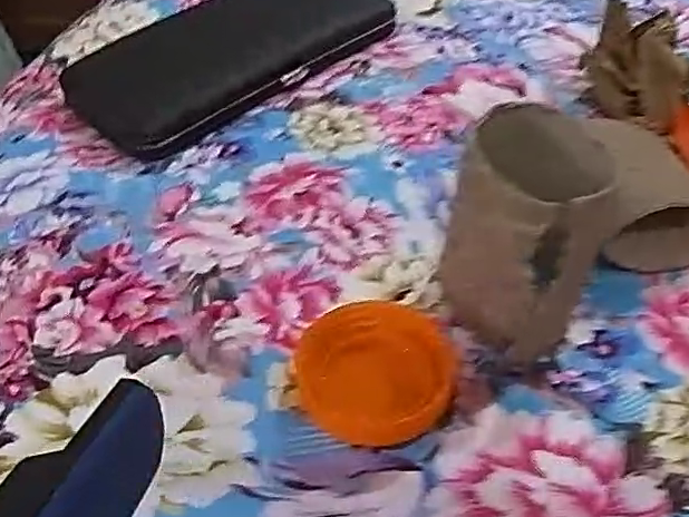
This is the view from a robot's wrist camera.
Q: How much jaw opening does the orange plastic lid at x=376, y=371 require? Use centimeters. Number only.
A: 4.3
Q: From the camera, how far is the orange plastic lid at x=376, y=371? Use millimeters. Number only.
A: 170
